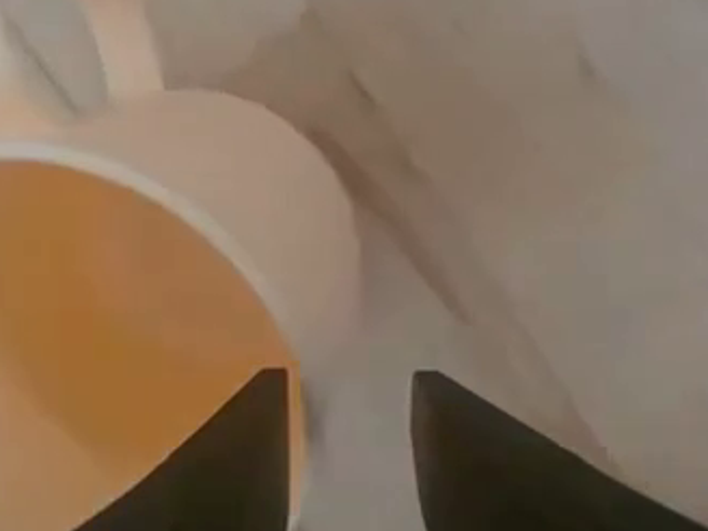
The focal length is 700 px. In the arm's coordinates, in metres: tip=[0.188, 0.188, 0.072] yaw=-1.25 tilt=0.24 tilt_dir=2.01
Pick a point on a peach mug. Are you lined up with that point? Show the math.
Peach mug: at (96, 305)
Where the gripper would land: (414, 234)
Gap right in the picture ≈ -0.075 m
Gap up in the picture ≈ -0.013 m
Picture right, in the arm's axes = (cos(yaw), sin(yaw)) = (cos(-1.25), sin(-1.25)) = (0.315, -0.949)
Picture up, in the arm's axes = (-sin(yaw), cos(yaw)) = (0.949, 0.315)
Move = gap right × picture right + gap up × picture up = -0.075 × (0.315, -0.949) + (-0.013) × (0.949, 0.315) = (-0.036, 0.067) m
New position = tip + move = (0.188, 0.188) + (-0.036, 0.067) = (0.152, 0.255) m
Length of the move = √((-0.036)² + 0.067²) = 0.076 m
Lined up (within 0.02 m)? 0.076 ≥ 0.02, so no
